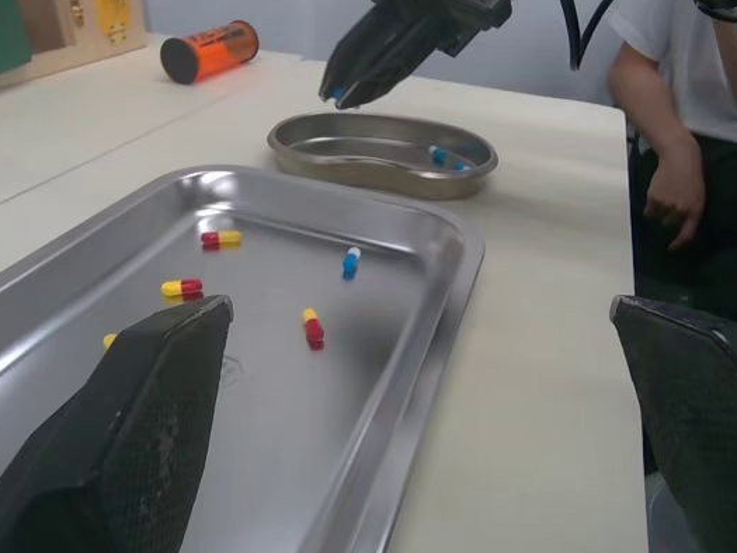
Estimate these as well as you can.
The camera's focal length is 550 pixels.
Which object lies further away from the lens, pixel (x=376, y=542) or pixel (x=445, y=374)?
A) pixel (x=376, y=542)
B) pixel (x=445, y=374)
B)
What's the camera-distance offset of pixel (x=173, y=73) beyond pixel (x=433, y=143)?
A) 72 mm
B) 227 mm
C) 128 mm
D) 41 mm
C)
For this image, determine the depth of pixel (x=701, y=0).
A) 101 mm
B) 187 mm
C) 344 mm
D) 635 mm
C)
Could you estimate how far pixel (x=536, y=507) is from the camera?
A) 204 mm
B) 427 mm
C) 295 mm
A)
